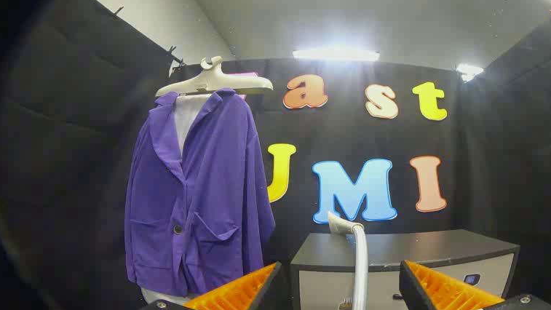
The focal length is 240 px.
What's the depth of the surface at (x=189, y=220) in this frame in cm? Return JSON. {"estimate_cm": 48.3}
Checking: how far is the purple jacket near (x=198, y=191) from my camera right now in cm? Return JSON. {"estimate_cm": 51.1}
Need the closer of the surface at (x=372, y=164) and the low grey cabinet near (x=403, y=249) to the camera. Return JSON. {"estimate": "low grey cabinet near (x=403, y=249)"}
Could you estimate how far the surface at (x=522, y=223) is from the camera in cm? Return JSON. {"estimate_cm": 47.8}
What is the depth value of the surface at (x=354, y=129) in cm? Return JSON. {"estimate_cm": 103.6}
Check if the surface at (x=290, y=145) is closer to camera than the surface at (x=287, y=231). Return JSON. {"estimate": false}
In this picture, how far from the camera is the surface at (x=368, y=68) in cm? Return JSON. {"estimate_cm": 117.0}
how far the low grey cabinet near (x=403, y=249) from the purple jacket near (x=198, y=191)
(Unit: cm) Return JSON. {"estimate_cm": 49.7}
